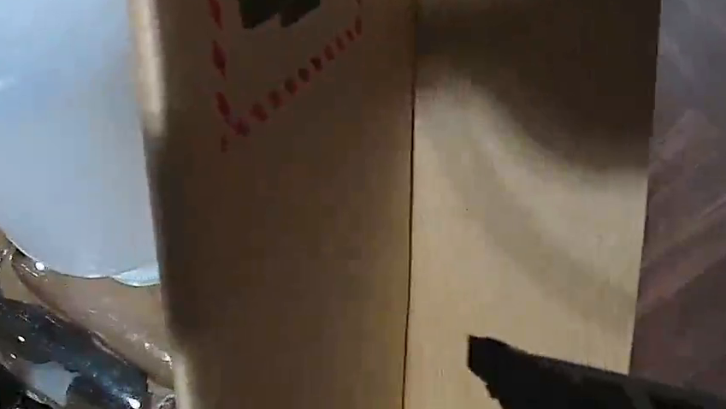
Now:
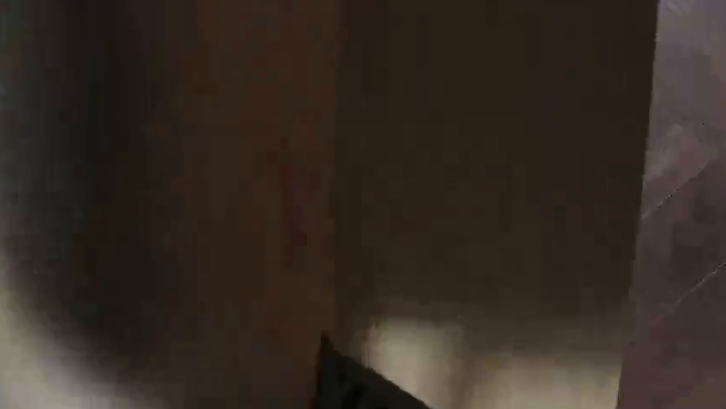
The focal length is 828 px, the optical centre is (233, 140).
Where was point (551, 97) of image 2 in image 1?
[598, 66]
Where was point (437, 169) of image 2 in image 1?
[520, 112]
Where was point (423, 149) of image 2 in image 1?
[511, 98]
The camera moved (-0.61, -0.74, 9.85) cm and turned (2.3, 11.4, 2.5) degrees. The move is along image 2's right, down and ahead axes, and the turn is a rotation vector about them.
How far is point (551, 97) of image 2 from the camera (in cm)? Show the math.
In image 1: (598, 66)
Lens distortion: small
With the camera's turn undone = (598, 66) rotated by (-2.3, -11.4, -2.5) degrees = (412, 92)
Shift in x = 412 − 551 = -139 px
Pixels from centre = 412 − 233 = 179 px
Depth = (focal length × move right − pixels from centre × move ahead) ÷ shift = (828 × (-0.61) − 179 × 9.85) ÷ (-139) = (-505.08 − 1763.15) ÷ (-139) = -2268.23 ÷ (-139) = 16.3 cm
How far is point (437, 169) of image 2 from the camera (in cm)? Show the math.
In image 1: (520, 112)
Lens distortion: small
With the camera's turn undone = (520, 112) rotated by (-2.3, -11.4, -2.5) degrees = (344, 137)
Shift in x = 344 − 437 = -93 px
Pixels from centre = 344 − 233 = 111 px
Depth = (focal length × move right − pixels from centre × move ahead) ÷ shift = (828 × (-0.61) − 111 × 9.85) ÷ (-93) = (-505.08 − 1093.35) ÷ (-93) = -1598.43 ÷ (-93) = 17.2 cm
